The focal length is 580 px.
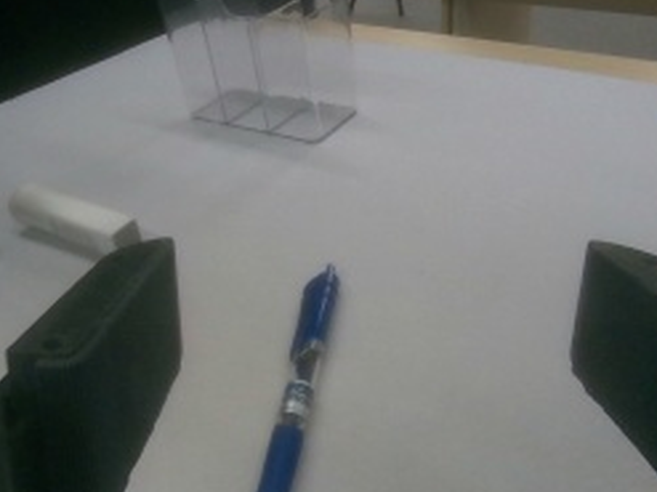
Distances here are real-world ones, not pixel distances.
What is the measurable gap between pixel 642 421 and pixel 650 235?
0.239 meters

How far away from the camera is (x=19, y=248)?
336mm

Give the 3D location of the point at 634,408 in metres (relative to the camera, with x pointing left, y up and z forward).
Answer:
(-0.043, -0.023, 0.082)

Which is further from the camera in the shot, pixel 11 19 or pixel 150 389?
pixel 11 19

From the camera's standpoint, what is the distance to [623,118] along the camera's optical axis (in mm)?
383

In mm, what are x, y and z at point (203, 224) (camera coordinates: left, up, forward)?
(73, 13, 336)

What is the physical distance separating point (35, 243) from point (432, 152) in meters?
0.249

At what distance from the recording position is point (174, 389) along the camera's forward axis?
0.793 feet

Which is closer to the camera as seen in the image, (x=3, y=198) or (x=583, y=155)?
(x=583, y=155)

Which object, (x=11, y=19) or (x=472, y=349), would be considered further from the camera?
(x=11, y=19)

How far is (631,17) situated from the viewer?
152.1cm

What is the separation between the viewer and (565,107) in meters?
0.403

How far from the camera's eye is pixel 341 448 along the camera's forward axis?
0.212 meters

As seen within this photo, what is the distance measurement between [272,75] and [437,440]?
0.267 meters

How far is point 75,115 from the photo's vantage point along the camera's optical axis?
0.482 metres

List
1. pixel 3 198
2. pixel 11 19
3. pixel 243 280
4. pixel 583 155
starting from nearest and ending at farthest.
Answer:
pixel 243 280, pixel 583 155, pixel 3 198, pixel 11 19

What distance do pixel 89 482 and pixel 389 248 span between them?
0.788ft

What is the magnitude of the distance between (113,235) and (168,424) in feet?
0.396

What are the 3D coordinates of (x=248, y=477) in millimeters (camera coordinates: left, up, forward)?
(28, -82, 207)

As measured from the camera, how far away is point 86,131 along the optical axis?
1.492 ft

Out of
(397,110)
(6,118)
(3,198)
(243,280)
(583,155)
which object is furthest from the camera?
(6,118)

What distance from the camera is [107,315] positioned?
0.074 m

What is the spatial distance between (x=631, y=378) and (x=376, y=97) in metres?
0.392
